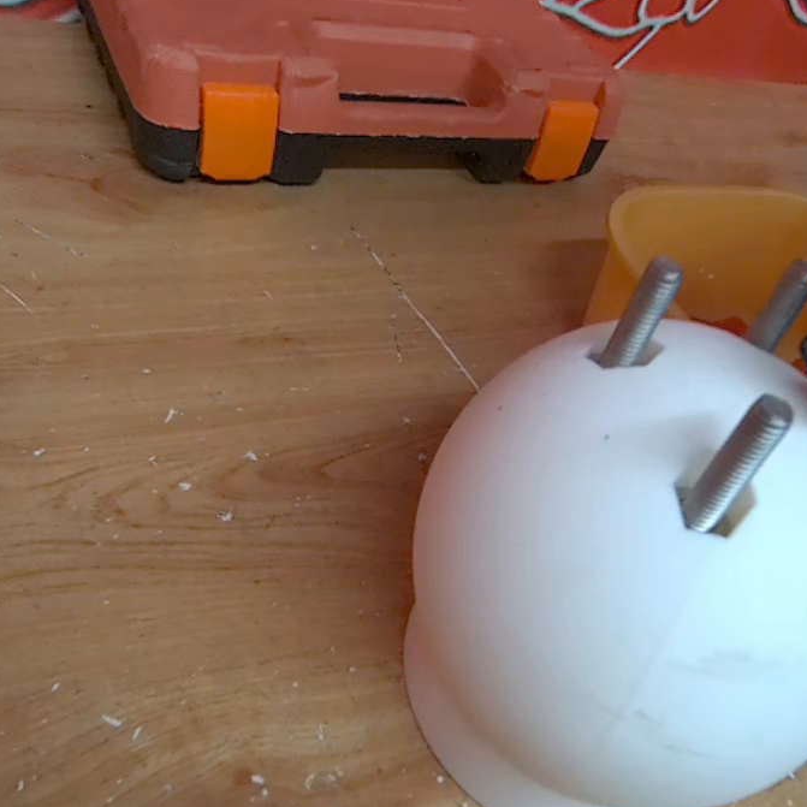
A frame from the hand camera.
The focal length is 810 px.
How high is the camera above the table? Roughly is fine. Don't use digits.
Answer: twenty-one centimetres
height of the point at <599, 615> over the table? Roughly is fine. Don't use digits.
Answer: nine centimetres
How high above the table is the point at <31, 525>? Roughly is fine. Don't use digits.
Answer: zero centimetres
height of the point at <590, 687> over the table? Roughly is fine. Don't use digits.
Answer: eight centimetres
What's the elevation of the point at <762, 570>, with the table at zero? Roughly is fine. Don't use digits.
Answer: ten centimetres
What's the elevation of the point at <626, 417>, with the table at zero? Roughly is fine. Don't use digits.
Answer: eleven centimetres
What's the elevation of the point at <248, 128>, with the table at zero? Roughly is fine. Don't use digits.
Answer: three centimetres
